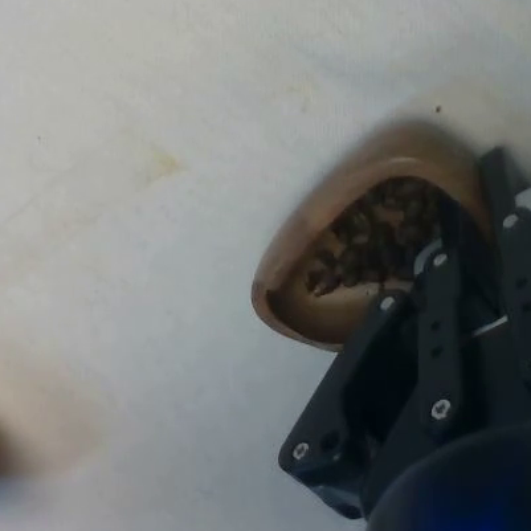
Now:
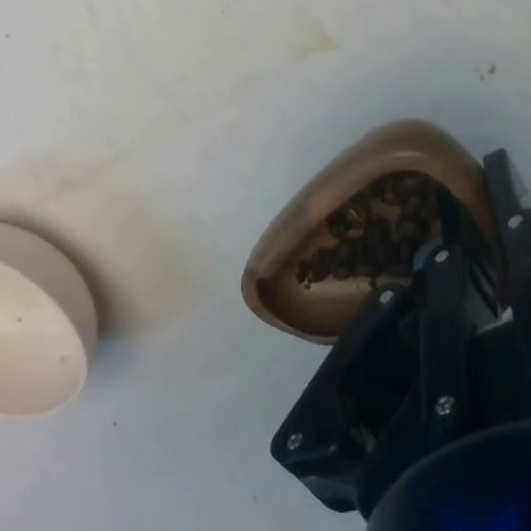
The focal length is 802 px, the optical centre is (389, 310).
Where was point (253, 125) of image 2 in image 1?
[106, 258]
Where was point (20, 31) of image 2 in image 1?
out of view
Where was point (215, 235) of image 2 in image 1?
[97, 372]
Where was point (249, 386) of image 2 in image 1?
[180, 516]
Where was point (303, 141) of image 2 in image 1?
[169, 272]
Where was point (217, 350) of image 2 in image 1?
[135, 484]
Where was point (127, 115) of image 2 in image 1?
out of view
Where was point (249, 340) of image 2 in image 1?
[167, 474]
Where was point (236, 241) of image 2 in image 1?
[123, 378]
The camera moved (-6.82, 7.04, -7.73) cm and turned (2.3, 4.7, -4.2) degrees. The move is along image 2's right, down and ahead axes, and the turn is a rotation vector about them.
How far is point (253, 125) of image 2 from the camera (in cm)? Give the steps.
Match in image 1: (106, 258)
Lens distortion: small
Corrected for the turn = (106, 258) rotated by (-2.3, -4.7, 4.2) degrees = (34, 265)
Parallax in x = 34 - 253 = -219 px
Pixels from centre = 34 - 389 = -355 px
Depth = (focal length * move right - pixels from centre * move ahead) / parallax = (802 * (-6.82) - (-355) * (-7.73)) / (-219) = (-5469.64 - 2744.15) / (-219) = -8213.79 / (-219) = 37.5 cm
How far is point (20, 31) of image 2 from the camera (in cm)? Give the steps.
Match in image 1: out of view, so can't triangulate
Depth: about 36.4 cm
